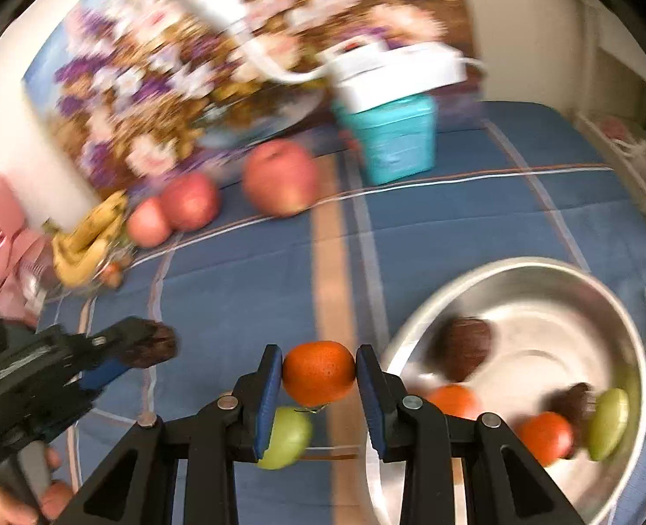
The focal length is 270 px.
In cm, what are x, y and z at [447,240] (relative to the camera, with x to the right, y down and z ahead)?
(10.2, -2.0, 20.5)

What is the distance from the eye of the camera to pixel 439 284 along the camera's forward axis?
18.7 cm

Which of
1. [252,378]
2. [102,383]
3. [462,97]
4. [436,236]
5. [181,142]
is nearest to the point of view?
[252,378]

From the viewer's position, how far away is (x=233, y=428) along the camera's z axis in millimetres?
64

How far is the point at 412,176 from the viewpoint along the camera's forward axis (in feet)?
0.84

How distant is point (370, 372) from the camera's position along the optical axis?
91mm

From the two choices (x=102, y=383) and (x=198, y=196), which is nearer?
(x=102, y=383)

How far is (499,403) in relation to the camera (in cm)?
13.5

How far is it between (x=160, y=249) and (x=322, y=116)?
0.27m

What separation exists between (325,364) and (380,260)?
0.399ft

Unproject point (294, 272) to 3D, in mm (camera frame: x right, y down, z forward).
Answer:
(-24, 8, 229)

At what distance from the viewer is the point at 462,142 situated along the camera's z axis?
26.6 cm

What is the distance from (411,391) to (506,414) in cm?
7.5

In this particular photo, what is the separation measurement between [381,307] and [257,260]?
12.6 centimetres

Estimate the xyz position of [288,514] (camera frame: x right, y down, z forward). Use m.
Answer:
(-0.024, 0.182, 0.130)

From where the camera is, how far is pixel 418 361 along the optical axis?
0.15 m

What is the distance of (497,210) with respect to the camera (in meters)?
0.21

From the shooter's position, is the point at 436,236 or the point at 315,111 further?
the point at 315,111

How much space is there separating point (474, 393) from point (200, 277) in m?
0.27

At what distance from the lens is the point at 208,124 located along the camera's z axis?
0.900ft

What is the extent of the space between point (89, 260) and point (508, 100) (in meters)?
0.68

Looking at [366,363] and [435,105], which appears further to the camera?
[435,105]

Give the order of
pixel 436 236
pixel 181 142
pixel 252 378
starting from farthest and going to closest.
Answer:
pixel 181 142 → pixel 436 236 → pixel 252 378
